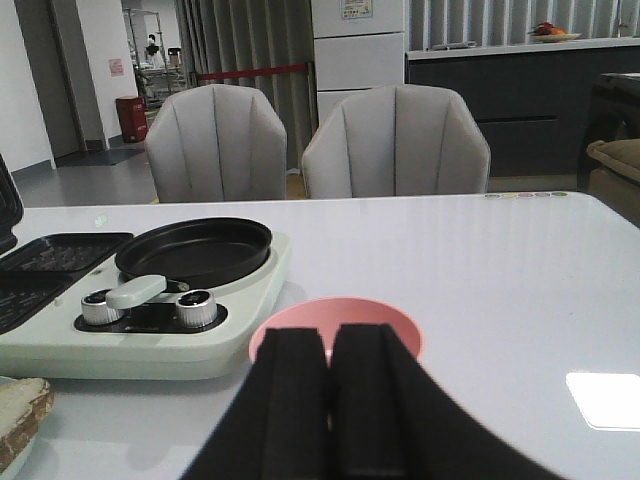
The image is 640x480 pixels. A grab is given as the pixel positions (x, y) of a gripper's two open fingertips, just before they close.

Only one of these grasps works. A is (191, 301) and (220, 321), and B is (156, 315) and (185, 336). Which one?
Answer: A

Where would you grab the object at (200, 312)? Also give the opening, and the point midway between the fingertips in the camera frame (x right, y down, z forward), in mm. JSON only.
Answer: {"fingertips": [[163, 321], [229, 307]], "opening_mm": 54, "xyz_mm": [-101, 72, 415]}

